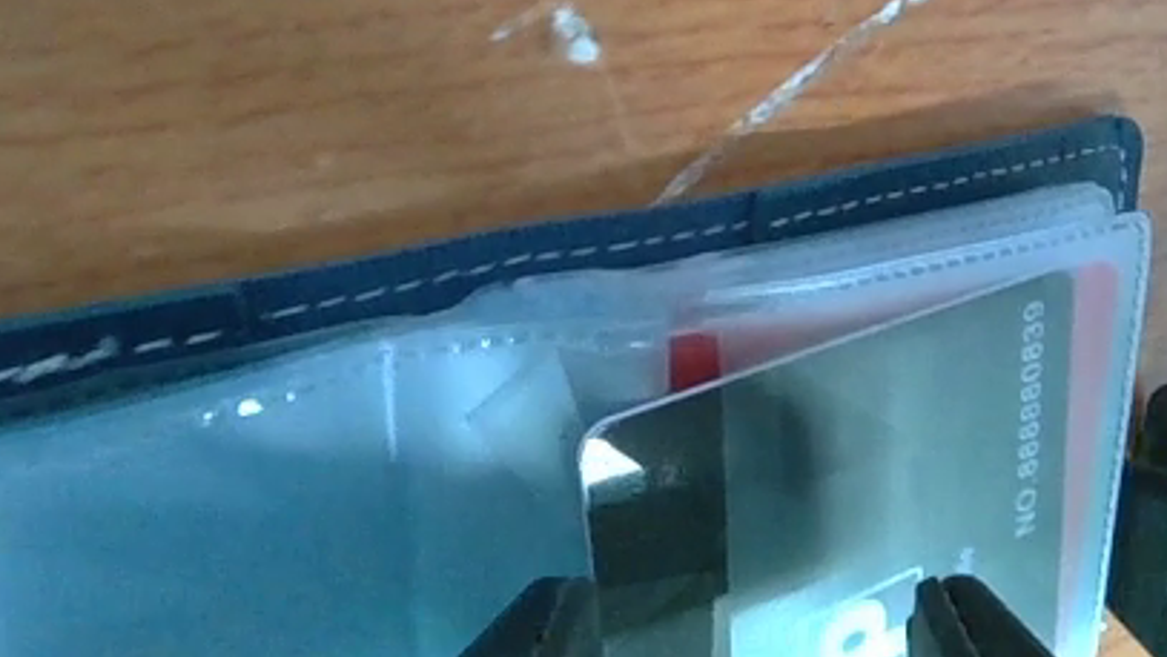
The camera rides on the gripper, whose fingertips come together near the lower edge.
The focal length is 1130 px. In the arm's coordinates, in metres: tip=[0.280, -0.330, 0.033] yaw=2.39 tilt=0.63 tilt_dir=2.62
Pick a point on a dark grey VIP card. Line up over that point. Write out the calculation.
Dark grey VIP card: at (781, 503)
Going straight down, the gripper lands at: (724, 621)
Error right in the image ≈ 0.006 m
Error up in the image ≈ 0.010 m
Image right, in the arm's axes = (cos(yaw), sin(yaw)) = (cos(2.39), sin(2.39)) = (-0.731, 0.683)
Image up, in the arm's axes = (-sin(yaw), cos(yaw)) = (-0.683, -0.731)
Move = error right × image right + error up × image up = 0.006 × (-0.731, 0.683) + 0.010 × (-0.683, -0.731) = (-0.011, -0.003) m
Target = tip + move = (0.280, -0.330) + (-0.011, -0.003) = (0.269, -0.333) m
Length of the move = √((-0.011)² + (-0.003)²) = 0.011 m
Lined up already (within 0.02 m)? 0.011 < 0.02, so yes
